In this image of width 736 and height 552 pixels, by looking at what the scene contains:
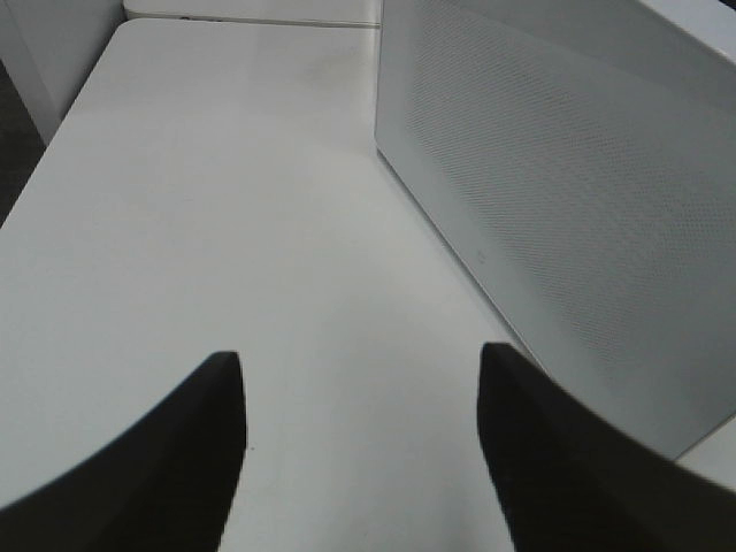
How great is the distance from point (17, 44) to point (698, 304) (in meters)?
0.572

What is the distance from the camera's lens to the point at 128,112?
1.932 feet

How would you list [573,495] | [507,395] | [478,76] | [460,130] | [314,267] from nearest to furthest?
[573,495] < [507,395] < [478,76] < [460,130] < [314,267]

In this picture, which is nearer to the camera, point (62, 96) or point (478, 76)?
point (478, 76)

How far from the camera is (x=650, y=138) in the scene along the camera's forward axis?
0.826 feet

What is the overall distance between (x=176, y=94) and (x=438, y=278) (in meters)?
0.358

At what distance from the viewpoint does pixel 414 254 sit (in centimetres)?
47.2

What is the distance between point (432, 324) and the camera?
1.398 feet

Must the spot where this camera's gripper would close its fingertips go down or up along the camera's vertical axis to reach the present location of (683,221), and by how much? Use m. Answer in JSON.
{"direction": "up", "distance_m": 0.045}

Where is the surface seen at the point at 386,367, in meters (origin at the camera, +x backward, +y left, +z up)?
(-0.401, -0.015, -0.082)

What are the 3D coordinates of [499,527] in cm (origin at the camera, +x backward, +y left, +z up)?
(-33.4, -7.8, -16.1)

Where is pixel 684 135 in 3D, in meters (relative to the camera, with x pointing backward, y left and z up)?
(-0.235, -0.131, 0.048)

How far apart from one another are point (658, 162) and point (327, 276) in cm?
26.4

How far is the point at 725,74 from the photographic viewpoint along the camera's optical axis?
21.1 centimetres

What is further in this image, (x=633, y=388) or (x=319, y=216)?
(x=319, y=216)

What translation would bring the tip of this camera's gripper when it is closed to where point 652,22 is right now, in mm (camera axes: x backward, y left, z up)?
(-111, -116, 124)

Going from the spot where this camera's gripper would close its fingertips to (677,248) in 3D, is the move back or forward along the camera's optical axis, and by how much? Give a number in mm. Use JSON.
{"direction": "forward", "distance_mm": 135}

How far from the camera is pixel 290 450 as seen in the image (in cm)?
36.0

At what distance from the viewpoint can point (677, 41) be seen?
0.225 meters

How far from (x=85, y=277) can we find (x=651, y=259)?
0.395 meters

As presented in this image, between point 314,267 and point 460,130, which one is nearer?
point 460,130

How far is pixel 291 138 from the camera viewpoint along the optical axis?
57.0 cm

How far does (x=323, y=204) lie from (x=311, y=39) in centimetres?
28.5

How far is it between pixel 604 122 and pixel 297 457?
26.1 cm

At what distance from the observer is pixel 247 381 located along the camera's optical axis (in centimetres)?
39.0

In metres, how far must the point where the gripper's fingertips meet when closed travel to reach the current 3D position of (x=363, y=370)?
0.283

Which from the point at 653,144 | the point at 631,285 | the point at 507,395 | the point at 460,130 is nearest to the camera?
the point at 507,395
